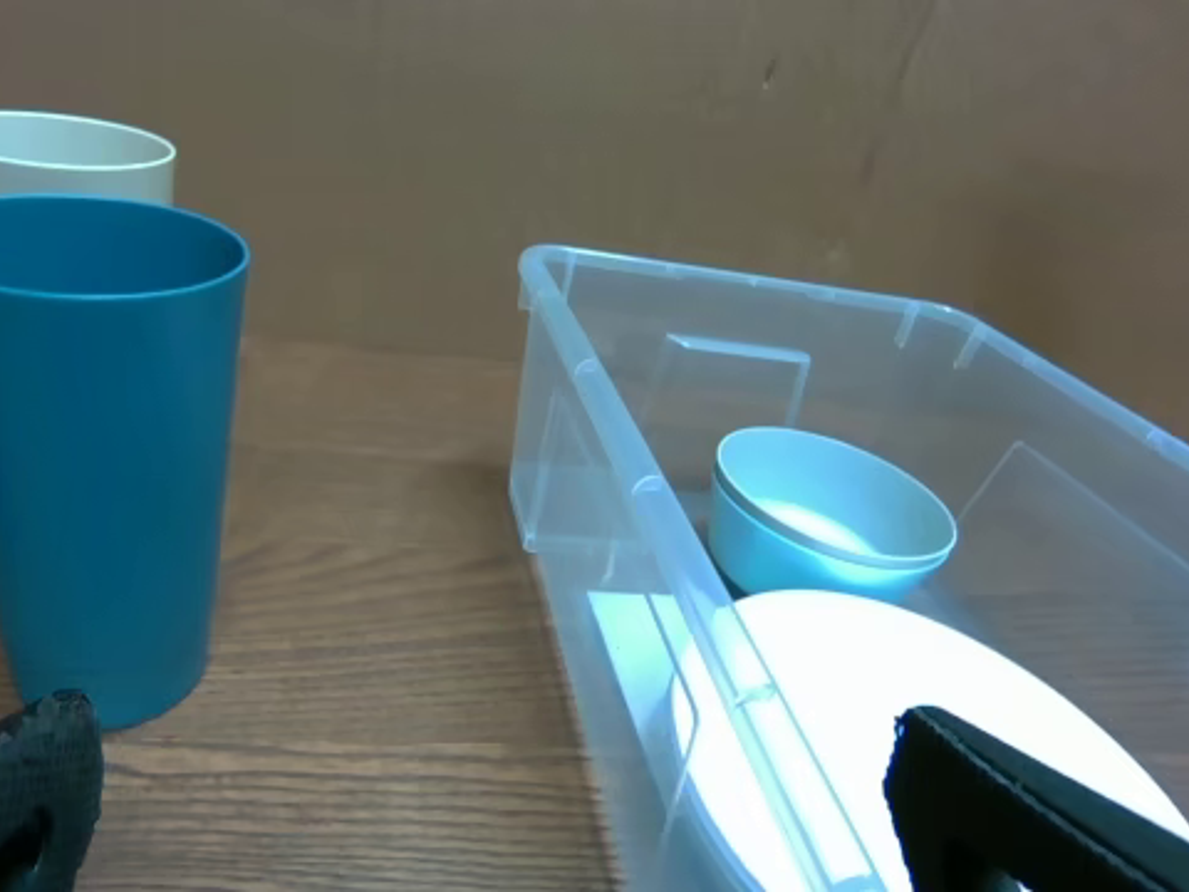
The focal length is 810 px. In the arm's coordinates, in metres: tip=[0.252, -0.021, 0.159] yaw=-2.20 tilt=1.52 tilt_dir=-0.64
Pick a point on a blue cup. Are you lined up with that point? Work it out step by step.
Blue cup: pixel (120, 400)
Spot straight below the gripper: below the image
Offset right in the image ≈ -0.096 m
Offset up in the image ≈ 0.127 m
Image right, in the arm's axes = (cos(yaw), sin(yaw)) = (cos(-2.20), sin(-2.20)) = (-0.589, -0.808)
Image up, in the arm's axes = (-sin(yaw), cos(yaw)) = (0.808, -0.589)
Move = offset right × image right + offset up × image up = -0.096 × (-0.589, -0.808) + 0.127 × (0.808, -0.589) = (0.159, 0.003) m
Goal = tip + move = (0.252, -0.021) + (0.159, 0.003) = (0.411, -0.018) m
Length of the move = √(0.159² + 0.003²) = 0.159 m
Lined up (within 0.02 m)? 0.159 ≥ 0.02, so no
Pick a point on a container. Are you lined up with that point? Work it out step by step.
Container: pixel (1110, 578)
Spot straight below the gripper: below the image
Offset right in the image ≈ 0.318 m
Offset up in the image ≈ 0.239 m
Image right, in the arm's axes = (cos(yaw), sin(yaw)) = (cos(-2.20), sin(-2.20)) = (-0.589, -0.808)
Image up, in the arm's axes = (-sin(yaw), cos(yaw)) = (0.808, -0.589)
Move = offset right × image right + offset up × image up = 0.318 × (-0.589, -0.808) + 0.239 × (0.808, -0.589) = (0.006, -0.398) m
Goal = tip + move = (0.252, -0.021) + (0.006, -0.398) = (0.258, -0.419) m
Length of the move = √(0.006² + (-0.398)²) = 0.398 m
Lined up (within 0.02 m)? 0.398 ≥ 0.02, so no
